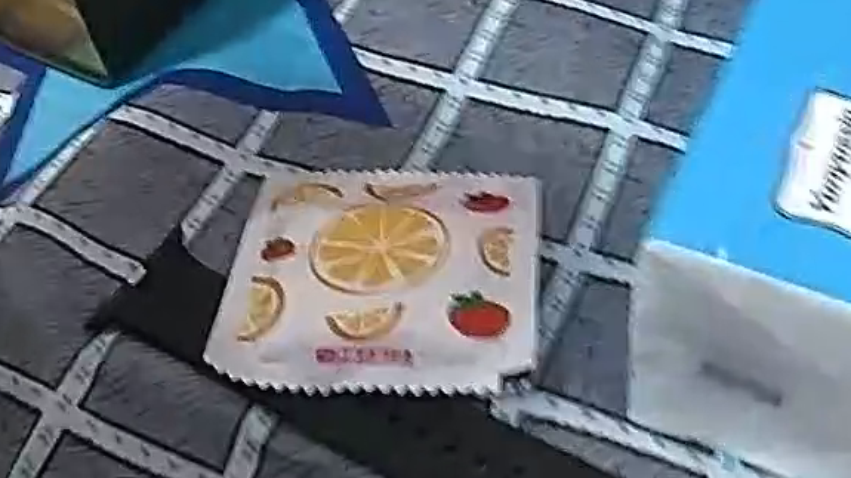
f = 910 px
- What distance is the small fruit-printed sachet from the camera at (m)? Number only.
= 0.187
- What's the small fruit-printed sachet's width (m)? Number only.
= 0.065
